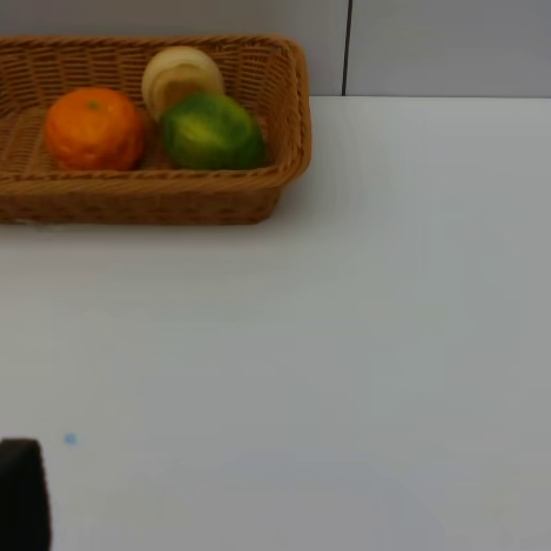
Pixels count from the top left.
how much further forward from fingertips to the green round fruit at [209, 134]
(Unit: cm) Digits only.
42
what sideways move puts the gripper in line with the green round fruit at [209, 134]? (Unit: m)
left: 0.06
